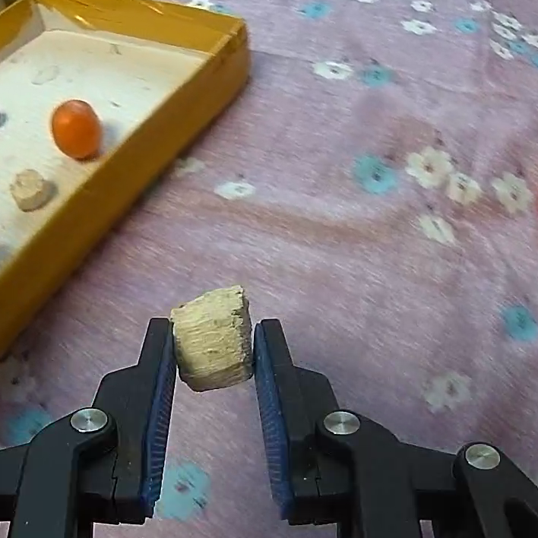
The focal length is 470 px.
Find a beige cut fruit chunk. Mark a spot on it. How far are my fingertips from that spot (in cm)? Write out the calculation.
Where the fingertips would meet: pixel (213, 340), depth ~ 12.9 cm
Beige cut fruit chunk: pixel (210, 327), depth ~ 11.1 cm
Forward = object depth - fingertip depth = 11.1 - 12.9 = -1.8 cm
Right of the fingertips ~ -0.1 cm
Down from the fingertips ~ -0.9 cm
Distance = sqrt(forward**2 + right**2 + down**2) = sqrt((-1.8)**2 + (-0.1)**2 + (-0.9)**2) = 2.0 cm
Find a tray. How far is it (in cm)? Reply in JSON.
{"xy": [156, 66], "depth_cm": 32.4}
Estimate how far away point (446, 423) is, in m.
0.14
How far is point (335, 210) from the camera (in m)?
0.22
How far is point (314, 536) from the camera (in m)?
0.13
